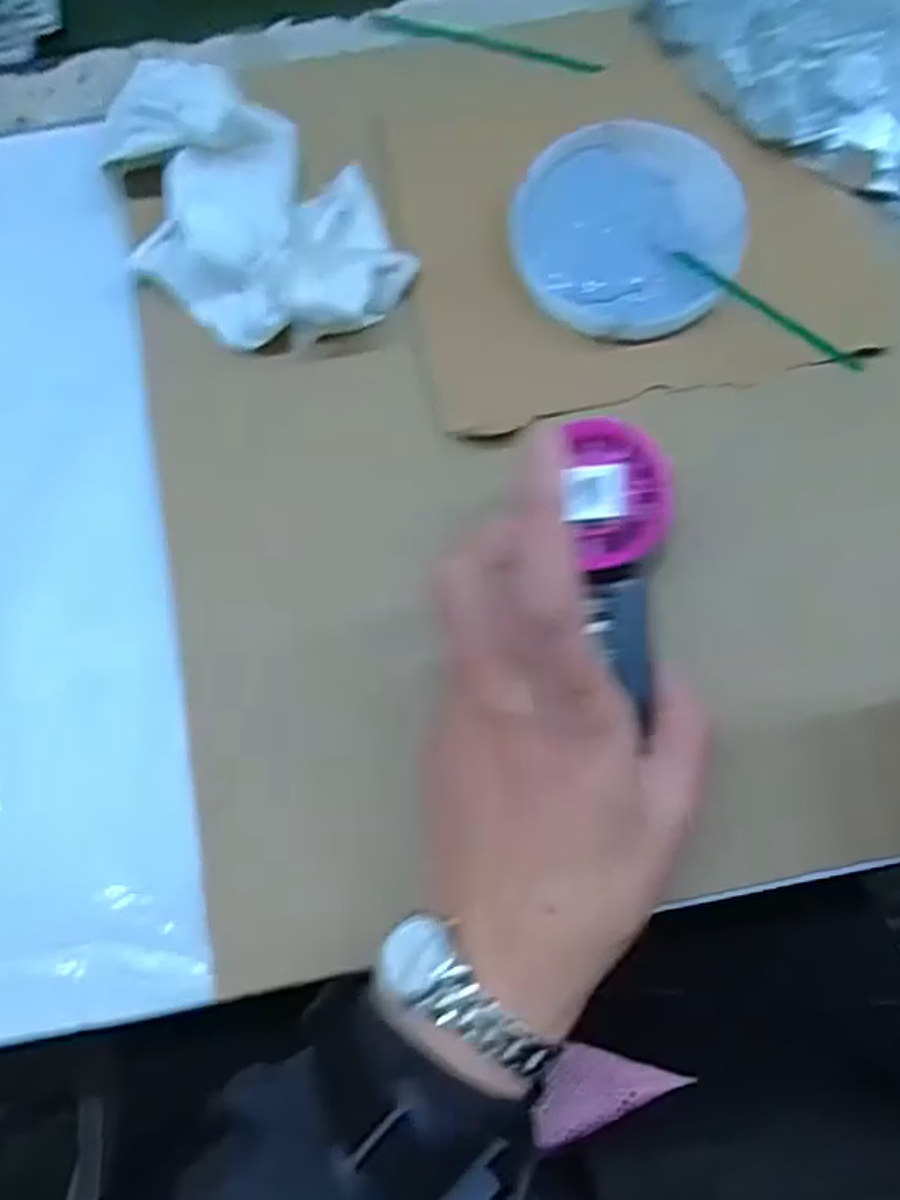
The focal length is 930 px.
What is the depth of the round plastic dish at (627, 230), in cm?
41.4
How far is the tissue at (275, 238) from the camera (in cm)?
40.6
